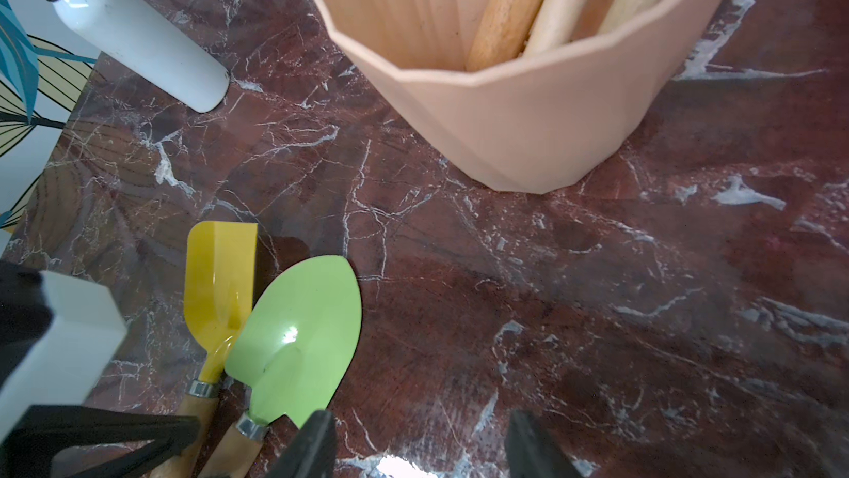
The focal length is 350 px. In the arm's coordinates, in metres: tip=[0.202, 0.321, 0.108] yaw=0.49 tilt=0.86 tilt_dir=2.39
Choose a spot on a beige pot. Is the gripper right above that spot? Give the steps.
Beige pot: at (526, 121)
Where the gripper would land: (487, 397)
Gap right in the image ≈ 0.035 m
Gap up in the image ≈ 0.081 m
Image right, in the arm's axes = (cos(yaw), sin(yaw)) = (cos(0.49), sin(0.49)) = (0.882, 0.471)
Image up, in the arm's axes = (-sin(yaw), cos(yaw)) = (-0.471, 0.882)
Move = gap right × image right + gap up × image up = 0.035 × (0.882, 0.471) + 0.081 × (-0.471, 0.882) = (-0.007, 0.088) m
New position = tip + move = (0.202, 0.321) + (-0.007, 0.088) = (0.195, 0.409) m
Distance to move = √((-0.007)² + 0.088²) = 0.088 m
Lined up (within 0.02 m)? 0.088 ≥ 0.02, so no
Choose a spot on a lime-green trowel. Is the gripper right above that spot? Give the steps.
Lime-green trowel: at (295, 345)
Where the gripper would land: (487, 397)
Gap right in the image ≈ -0.122 m
Gap up in the image ≈ 0.026 m
Image right, in the arm's axes = (cos(yaw), sin(yaw)) = (cos(0.49), sin(0.49)) = (0.882, 0.471)
Image up, in the arm's axes = (-sin(yaw), cos(yaw)) = (-0.471, 0.882)
Move = gap right × image right + gap up × image up = -0.122 × (0.882, 0.471) + 0.026 × (-0.471, 0.882) = (-0.120, -0.035) m
New position = tip + move = (0.202, 0.321) + (-0.120, -0.035) = (0.082, 0.286) m
Distance to move = √((-0.120)² + (-0.035)²) = 0.125 m
Lined up (within 0.02 m)? 0.125 ≥ 0.02, so no
